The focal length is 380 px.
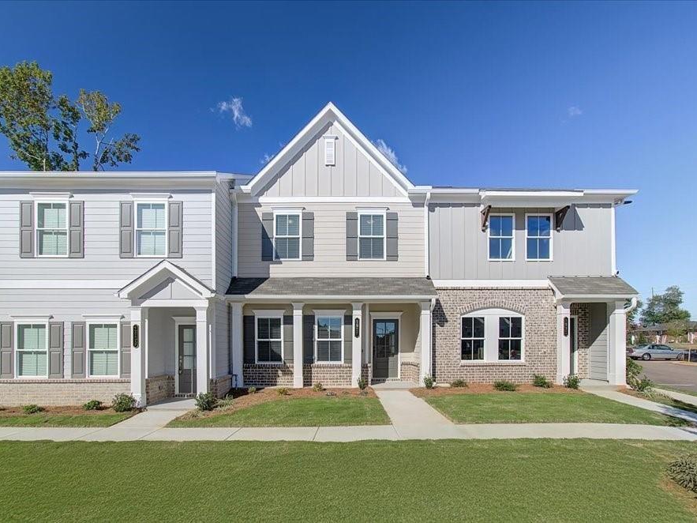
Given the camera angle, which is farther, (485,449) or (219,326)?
(219,326)

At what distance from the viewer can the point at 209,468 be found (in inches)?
245

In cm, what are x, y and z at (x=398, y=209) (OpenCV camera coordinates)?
(185, -194, 1424)

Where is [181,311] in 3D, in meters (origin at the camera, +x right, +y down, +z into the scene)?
(-5.48, 1.64, 12.29)

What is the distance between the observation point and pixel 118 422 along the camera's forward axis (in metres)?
9.48

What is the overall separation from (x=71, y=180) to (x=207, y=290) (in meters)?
5.63

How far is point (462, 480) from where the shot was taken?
5784 mm

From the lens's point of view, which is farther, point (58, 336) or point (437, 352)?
point (437, 352)

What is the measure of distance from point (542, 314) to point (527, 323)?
65 cm

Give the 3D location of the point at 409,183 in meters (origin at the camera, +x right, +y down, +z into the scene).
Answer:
(2.23, -2.88, 14.09)

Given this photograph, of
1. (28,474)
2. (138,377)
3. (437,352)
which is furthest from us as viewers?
(437,352)

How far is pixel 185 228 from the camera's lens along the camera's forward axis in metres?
11.7

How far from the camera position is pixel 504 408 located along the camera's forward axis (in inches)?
407

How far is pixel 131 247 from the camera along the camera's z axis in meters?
11.6

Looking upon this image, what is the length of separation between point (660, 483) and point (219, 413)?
927 cm

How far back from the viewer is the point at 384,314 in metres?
14.5

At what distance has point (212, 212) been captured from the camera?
11.8 m

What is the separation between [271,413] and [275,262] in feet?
18.5

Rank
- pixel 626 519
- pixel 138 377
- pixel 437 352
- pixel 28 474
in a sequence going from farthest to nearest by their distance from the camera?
pixel 437 352, pixel 138 377, pixel 28 474, pixel 626 519

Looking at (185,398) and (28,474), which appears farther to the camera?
(185,398)

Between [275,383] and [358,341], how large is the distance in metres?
3.33

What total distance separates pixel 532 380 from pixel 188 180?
539 inches

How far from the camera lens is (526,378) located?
1403 cm
